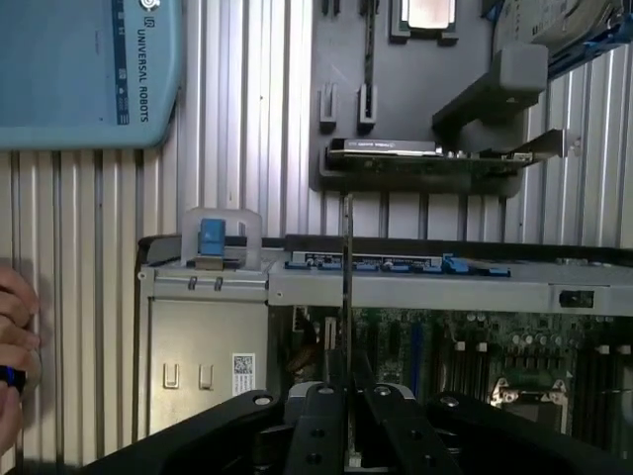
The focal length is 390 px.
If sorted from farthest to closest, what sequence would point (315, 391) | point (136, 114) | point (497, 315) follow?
point (497, 315) → point (136, 114) → point (315, 391)

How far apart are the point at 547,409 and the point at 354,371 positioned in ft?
1.135

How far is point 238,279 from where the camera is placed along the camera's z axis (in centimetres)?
21.5

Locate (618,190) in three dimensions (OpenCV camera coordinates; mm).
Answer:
(306, -52, 388)

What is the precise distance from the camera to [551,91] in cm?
38.3

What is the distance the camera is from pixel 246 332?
218 mm

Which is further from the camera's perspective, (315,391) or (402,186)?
(402,186)

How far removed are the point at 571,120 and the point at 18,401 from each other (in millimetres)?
597

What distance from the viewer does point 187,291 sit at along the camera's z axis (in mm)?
213

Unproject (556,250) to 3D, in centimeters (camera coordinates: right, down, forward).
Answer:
(23.1, 0.8, 37.0)

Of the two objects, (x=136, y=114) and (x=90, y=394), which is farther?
(x=90, y=394)

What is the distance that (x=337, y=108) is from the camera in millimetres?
370

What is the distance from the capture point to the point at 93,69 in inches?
13.42

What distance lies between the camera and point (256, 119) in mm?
376

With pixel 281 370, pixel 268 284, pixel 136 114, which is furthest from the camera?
pixel 136 114

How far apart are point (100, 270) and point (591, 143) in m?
0.505

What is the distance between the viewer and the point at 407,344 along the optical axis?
14.59 inches

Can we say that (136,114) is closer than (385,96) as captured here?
Yes

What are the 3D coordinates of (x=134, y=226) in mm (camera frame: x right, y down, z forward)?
(-177, -15, 377)

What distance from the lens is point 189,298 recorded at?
214 mm

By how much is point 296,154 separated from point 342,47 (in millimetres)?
110

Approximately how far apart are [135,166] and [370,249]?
0.790 ft

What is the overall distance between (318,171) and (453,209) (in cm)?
13.9
